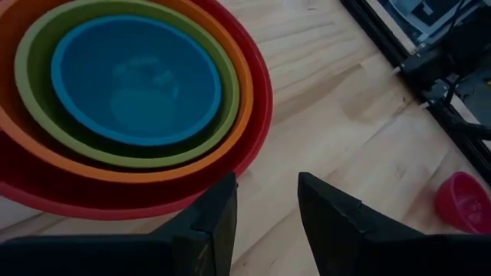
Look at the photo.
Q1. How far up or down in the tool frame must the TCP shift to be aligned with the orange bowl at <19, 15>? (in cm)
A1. Up by 8.2 centimeters

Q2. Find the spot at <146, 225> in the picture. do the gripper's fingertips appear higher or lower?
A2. Higher

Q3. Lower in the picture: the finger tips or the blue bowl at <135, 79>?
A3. The finger tips

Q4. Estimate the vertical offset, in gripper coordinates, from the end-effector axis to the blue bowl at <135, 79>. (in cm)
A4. Up by 2.4 centimeters

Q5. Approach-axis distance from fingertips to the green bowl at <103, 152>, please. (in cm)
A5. Approx. 7.7 centimeters

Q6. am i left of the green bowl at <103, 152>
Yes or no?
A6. No

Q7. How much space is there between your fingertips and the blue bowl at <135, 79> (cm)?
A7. Approx. 24.2 centimeters

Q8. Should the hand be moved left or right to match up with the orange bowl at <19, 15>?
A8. Left

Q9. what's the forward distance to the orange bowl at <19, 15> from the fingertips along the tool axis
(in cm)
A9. Approx. 12.5 centimeters

